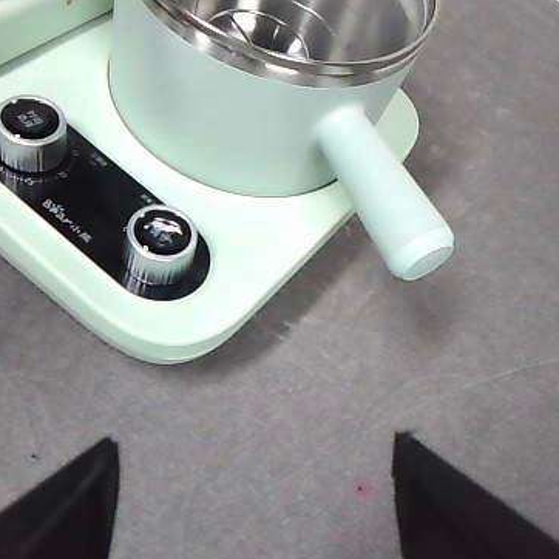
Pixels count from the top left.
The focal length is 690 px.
- Determine how far the end effector tips are from the lid at (312, 5). (Unit: centimeters)
- Around 31.4 centimeters.
